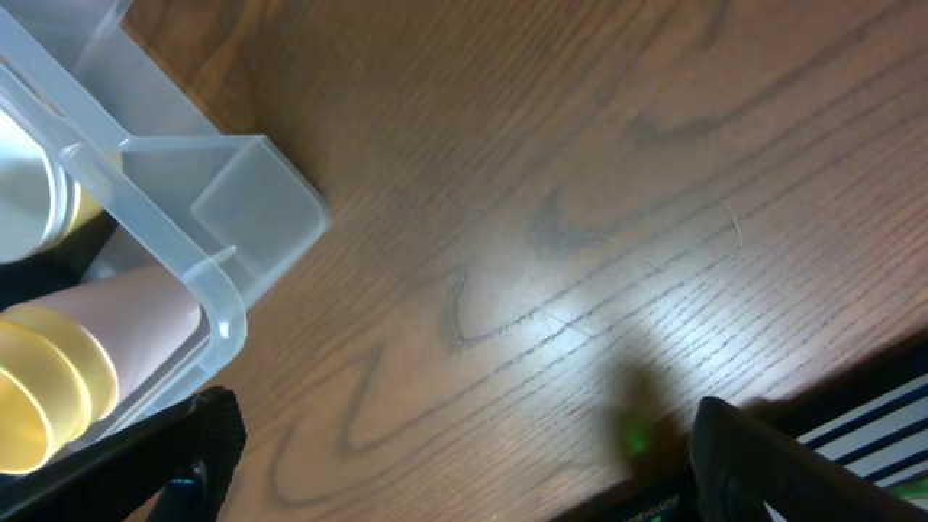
Q1. To set a cup down right next to the yellow cup at 44,390, which side of the image should it go on, right or left?
A1. left

Q2. Poking the container at 213,205 so it moves away from the image's vertical centre line: left or right side?
A2. right

